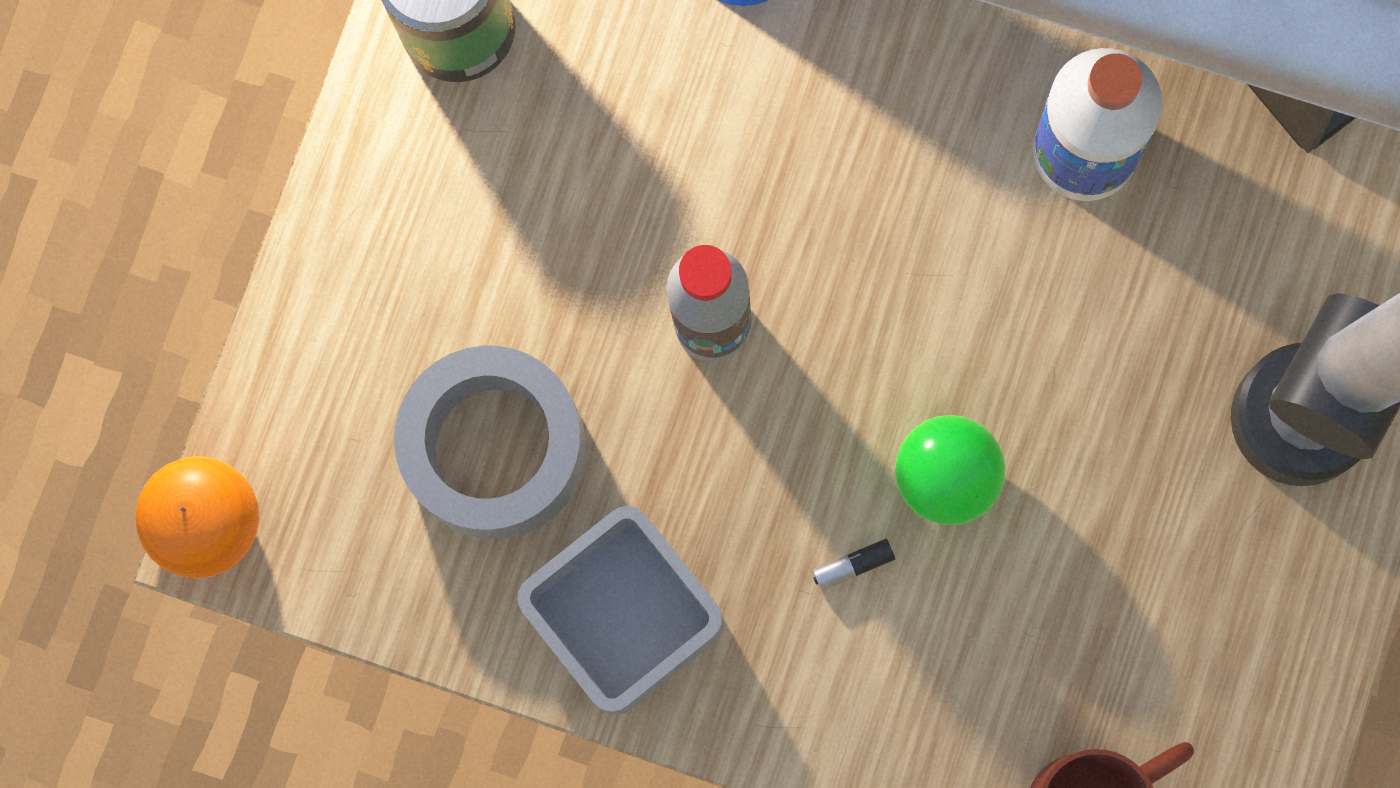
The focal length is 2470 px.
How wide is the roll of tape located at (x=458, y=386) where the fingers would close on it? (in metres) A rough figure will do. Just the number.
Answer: 0.1
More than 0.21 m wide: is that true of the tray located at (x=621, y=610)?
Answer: Nope.
